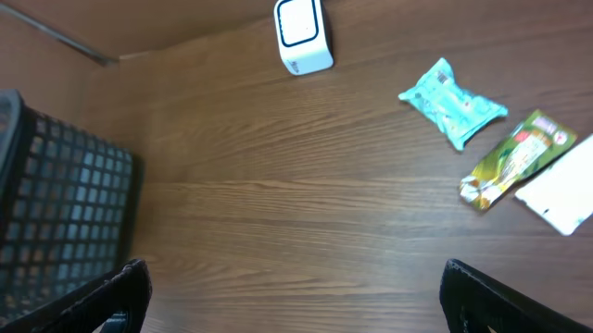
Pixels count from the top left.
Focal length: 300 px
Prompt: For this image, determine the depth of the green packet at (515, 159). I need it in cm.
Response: ~36.2 centimetres

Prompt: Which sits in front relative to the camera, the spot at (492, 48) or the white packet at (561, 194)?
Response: the white packet at (561, 194)

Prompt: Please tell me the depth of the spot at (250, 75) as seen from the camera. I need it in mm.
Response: ~656 millimetres

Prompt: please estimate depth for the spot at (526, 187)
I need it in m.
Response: ~0.374 metres

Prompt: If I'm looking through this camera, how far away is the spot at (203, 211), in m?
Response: ~0.626 metres

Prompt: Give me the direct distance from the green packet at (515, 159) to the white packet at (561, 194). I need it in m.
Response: ~0.067 metres

